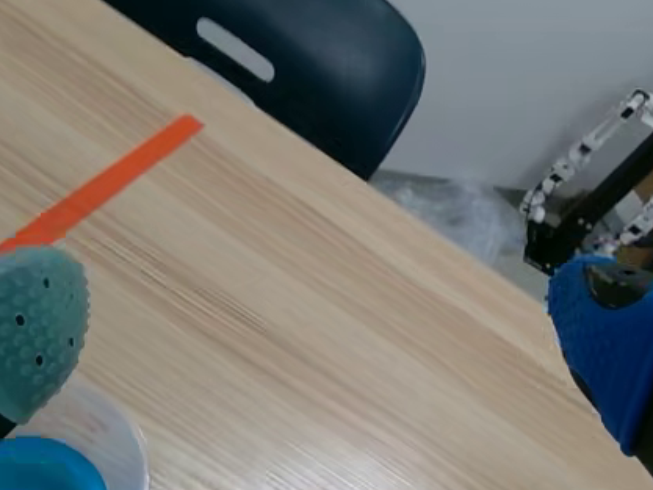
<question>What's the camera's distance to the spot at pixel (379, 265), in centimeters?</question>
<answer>51.4 centimeters.</answer>
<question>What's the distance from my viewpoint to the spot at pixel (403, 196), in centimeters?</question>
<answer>Roughly 170.5 centimeters.</answer>
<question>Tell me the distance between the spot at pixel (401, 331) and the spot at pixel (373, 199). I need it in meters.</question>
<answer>~0.139 meters</answer>
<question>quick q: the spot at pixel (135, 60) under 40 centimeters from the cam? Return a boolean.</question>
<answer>False</answer>
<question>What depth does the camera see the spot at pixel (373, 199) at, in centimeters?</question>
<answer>Maybe 56.4 centimeters.</answer>
